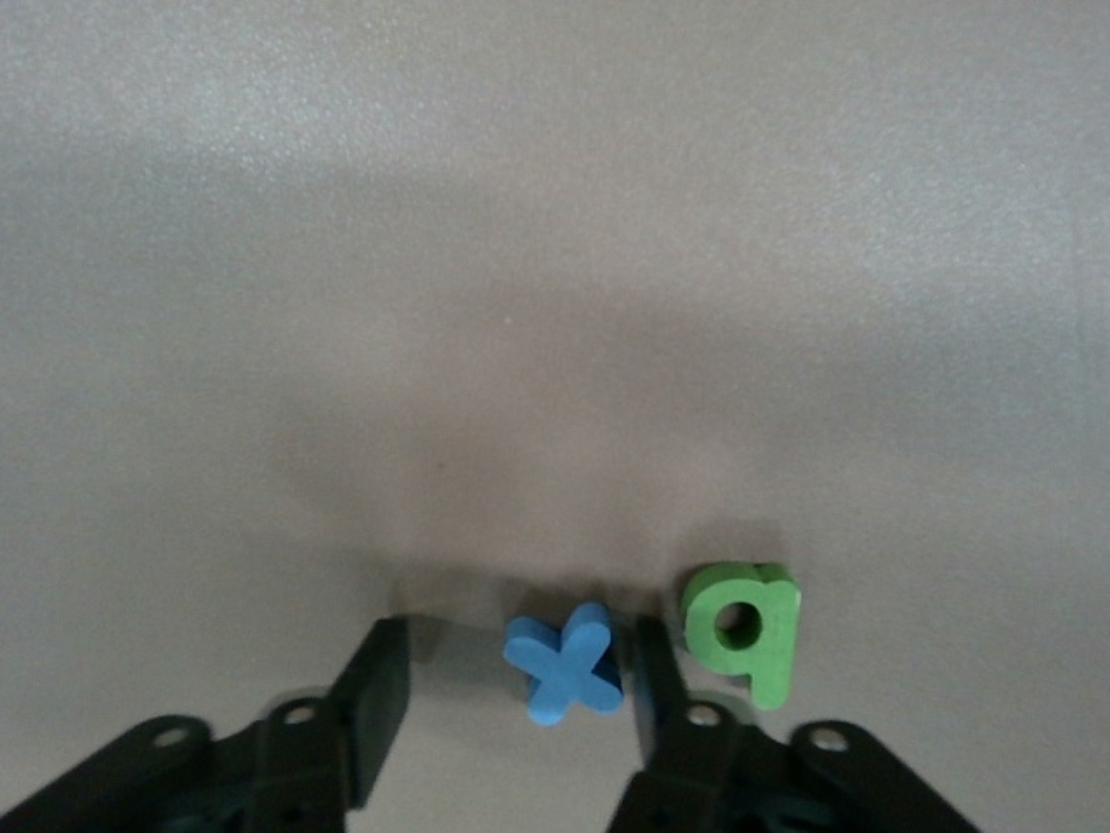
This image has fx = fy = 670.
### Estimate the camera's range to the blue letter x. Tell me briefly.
Approximately 14.7cm.

